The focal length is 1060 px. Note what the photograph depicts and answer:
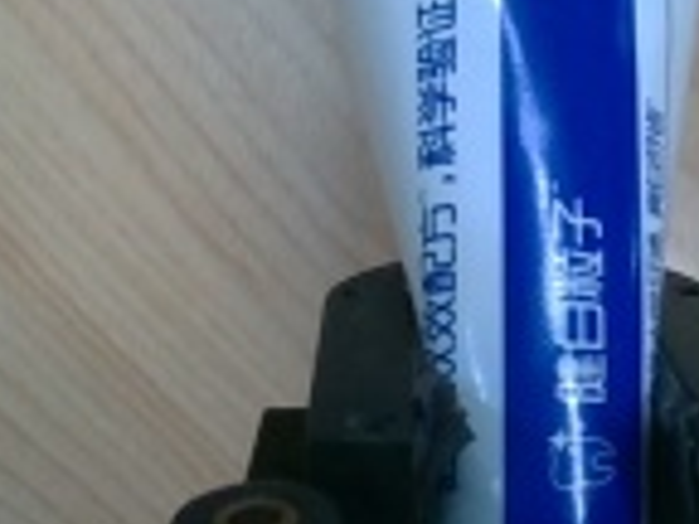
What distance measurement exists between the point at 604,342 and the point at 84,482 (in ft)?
0.351

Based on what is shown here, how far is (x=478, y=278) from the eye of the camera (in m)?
0.083

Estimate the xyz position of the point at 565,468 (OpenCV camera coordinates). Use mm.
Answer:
(17, 16, 80)

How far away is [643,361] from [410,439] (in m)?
0.021

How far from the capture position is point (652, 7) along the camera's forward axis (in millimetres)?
84

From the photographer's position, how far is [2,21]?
0.616 ft

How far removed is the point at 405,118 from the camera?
87mm

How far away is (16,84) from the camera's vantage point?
18.4 cm

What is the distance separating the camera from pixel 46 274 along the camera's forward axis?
6.88 inches

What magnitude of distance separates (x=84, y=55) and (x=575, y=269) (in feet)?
0.412

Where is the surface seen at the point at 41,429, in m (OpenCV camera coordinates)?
(-0.048, 0.026, 0.168)

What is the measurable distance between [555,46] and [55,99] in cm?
12.0

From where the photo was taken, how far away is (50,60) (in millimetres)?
185

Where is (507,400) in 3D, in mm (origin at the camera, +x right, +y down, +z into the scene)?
(12, 11, 82)

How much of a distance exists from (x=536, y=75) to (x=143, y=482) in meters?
0.106

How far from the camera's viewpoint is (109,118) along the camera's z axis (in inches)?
7.13

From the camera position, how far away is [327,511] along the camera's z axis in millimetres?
72
